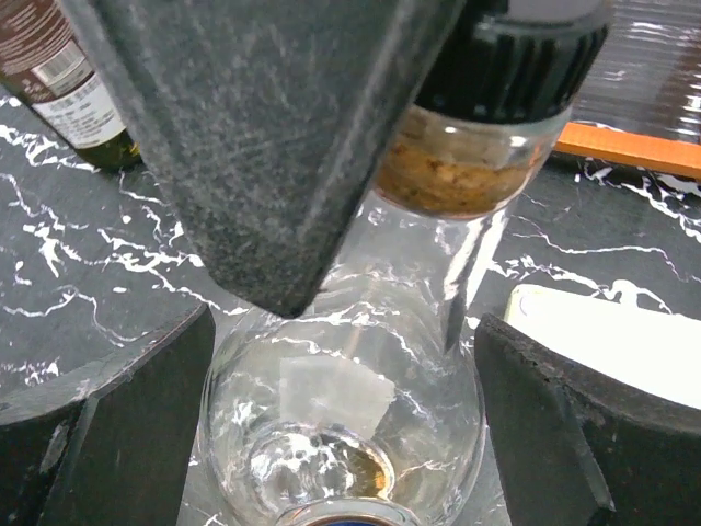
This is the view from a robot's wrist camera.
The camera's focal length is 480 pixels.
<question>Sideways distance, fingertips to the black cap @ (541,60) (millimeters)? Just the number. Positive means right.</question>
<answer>24</answer>
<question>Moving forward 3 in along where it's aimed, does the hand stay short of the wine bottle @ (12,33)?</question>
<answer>yes</answer>
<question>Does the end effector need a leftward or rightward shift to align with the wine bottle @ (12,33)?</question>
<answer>left</answer>
